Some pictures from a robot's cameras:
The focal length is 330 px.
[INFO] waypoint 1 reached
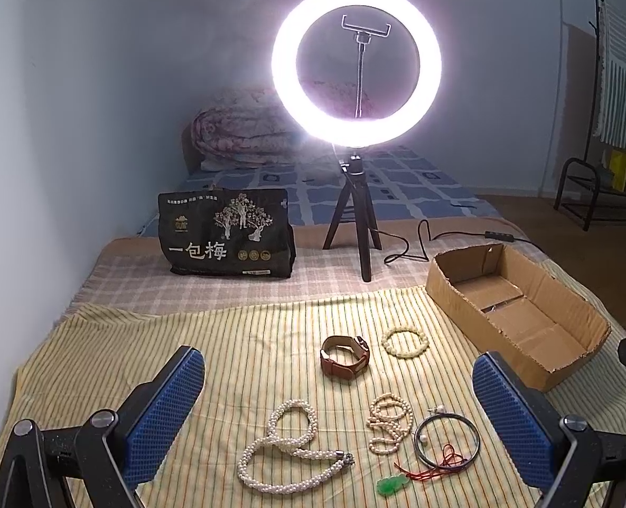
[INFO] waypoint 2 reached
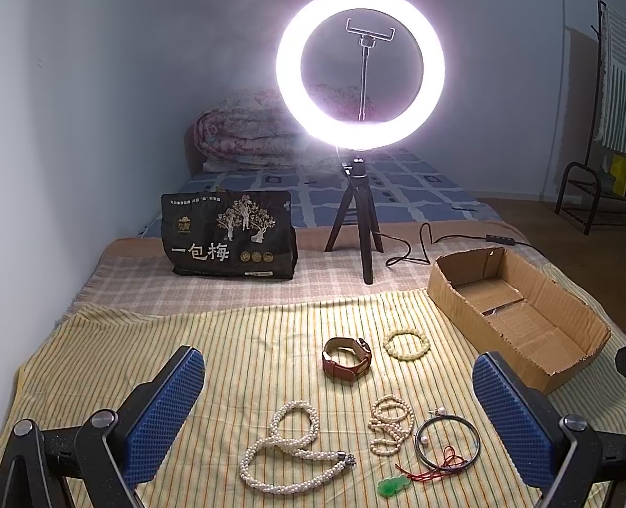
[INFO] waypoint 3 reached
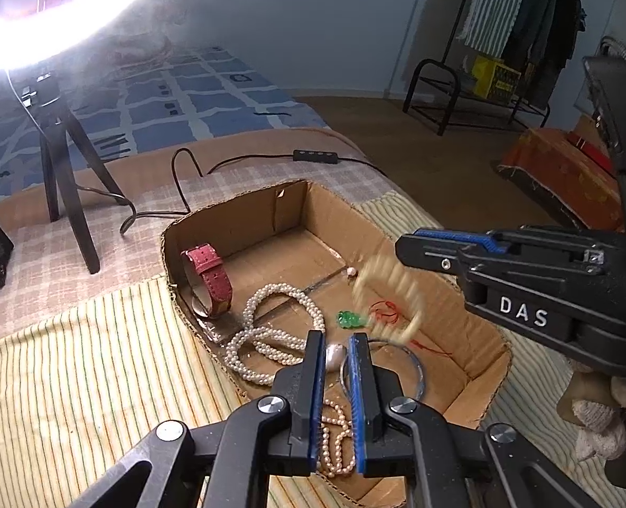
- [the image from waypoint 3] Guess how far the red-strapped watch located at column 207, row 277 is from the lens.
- 0.224m
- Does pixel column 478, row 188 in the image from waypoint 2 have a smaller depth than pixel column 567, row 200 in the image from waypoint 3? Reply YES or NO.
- NO
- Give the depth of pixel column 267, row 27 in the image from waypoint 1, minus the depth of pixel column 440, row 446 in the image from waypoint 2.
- 0.982m
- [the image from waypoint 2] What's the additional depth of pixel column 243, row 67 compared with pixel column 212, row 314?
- 0.888m
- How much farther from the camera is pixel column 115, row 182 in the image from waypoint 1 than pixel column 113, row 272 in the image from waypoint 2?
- 0.104m
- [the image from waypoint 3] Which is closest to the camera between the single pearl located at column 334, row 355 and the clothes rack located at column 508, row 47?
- the single pearl
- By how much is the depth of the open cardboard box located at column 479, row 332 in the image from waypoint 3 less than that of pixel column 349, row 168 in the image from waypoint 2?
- 0.277m
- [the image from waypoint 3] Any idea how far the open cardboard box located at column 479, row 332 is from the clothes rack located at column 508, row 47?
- 2.252m
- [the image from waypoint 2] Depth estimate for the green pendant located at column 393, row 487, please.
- 0.235m
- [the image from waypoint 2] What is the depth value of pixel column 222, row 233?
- 0.526m
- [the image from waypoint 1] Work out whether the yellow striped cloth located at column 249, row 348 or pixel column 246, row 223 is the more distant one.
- pixel column 246, row 223
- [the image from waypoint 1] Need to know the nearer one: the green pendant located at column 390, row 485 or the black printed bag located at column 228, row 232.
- the green pendant
